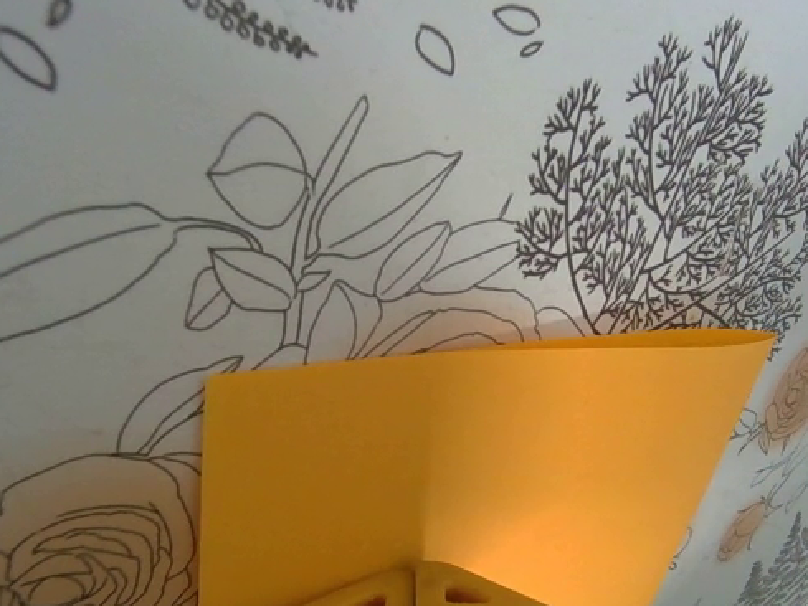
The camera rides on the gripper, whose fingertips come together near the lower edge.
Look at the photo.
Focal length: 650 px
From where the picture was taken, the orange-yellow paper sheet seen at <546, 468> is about 9.7 centimetres away.
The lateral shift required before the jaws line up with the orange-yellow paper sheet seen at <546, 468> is 2.0 centimetres right.
